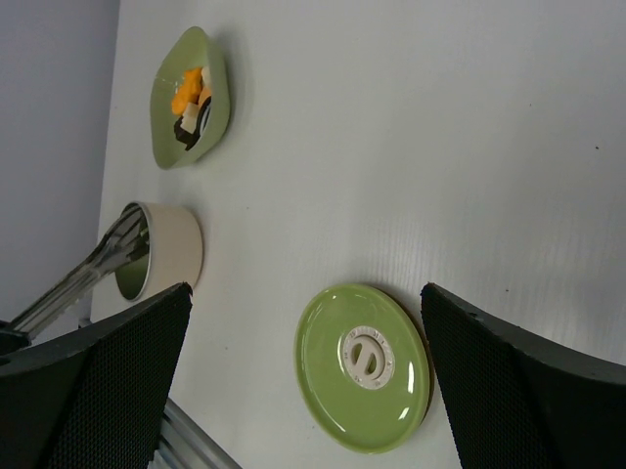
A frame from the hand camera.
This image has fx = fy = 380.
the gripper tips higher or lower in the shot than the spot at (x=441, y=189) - lower
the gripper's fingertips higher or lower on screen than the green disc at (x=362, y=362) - higher
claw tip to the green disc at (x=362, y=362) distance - 5.4 inches
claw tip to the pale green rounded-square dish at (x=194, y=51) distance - 15.8 inches
